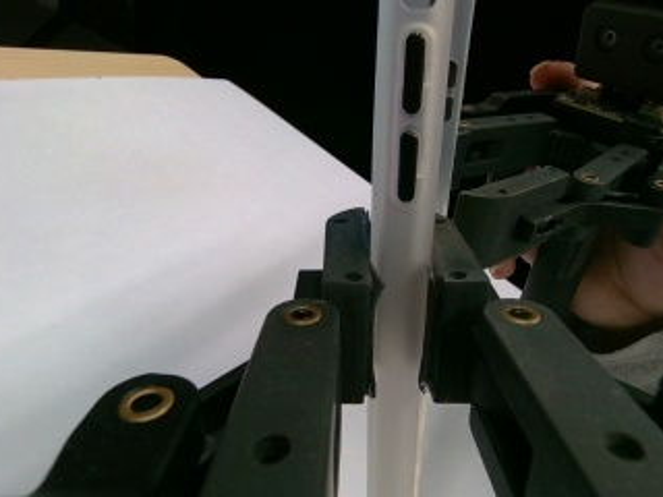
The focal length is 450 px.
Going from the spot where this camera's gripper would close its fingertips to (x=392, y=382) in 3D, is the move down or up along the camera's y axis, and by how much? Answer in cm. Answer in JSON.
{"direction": "down", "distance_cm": 2.6}

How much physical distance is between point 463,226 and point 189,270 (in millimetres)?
238

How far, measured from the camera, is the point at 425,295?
8.5 cm

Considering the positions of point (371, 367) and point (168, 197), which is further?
point (168, 197)

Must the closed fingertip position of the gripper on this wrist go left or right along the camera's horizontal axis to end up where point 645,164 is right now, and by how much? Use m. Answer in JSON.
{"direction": "right", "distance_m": 0.098}

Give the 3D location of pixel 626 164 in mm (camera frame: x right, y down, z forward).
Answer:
(100, -28, 146)

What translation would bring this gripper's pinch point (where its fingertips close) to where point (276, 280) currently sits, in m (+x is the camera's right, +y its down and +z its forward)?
(-0.059, 0.023, 0.242)

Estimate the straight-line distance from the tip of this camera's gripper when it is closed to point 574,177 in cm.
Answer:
7.1

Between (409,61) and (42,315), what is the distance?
254mm

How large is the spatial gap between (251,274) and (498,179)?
211 mm

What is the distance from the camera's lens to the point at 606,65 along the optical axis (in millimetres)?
172

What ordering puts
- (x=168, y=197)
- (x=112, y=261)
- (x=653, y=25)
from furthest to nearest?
(x=168, y=197) → (x=112, y=261) → (x=653, y=25)

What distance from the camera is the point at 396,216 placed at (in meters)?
0.078

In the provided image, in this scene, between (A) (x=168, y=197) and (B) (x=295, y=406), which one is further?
(A) (x=168, y=197)

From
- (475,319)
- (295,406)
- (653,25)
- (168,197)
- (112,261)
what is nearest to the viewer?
(295,406)

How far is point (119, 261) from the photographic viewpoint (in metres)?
0.299

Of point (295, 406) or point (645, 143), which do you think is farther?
point (645, 143)

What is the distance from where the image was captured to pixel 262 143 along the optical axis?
517 millimetres

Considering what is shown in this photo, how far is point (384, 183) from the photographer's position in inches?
3.04

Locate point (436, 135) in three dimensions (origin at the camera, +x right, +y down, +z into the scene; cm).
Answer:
(1.7, -1.8, 7.2)

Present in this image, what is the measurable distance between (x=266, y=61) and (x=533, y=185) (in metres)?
1.206

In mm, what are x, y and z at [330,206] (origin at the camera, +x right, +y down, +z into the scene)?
(0, -45, 479)

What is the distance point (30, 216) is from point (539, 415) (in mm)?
328

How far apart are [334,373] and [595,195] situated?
0.115 metres

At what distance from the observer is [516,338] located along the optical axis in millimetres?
66

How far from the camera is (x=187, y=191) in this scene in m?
0.388

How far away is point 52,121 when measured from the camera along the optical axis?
378 millimetres
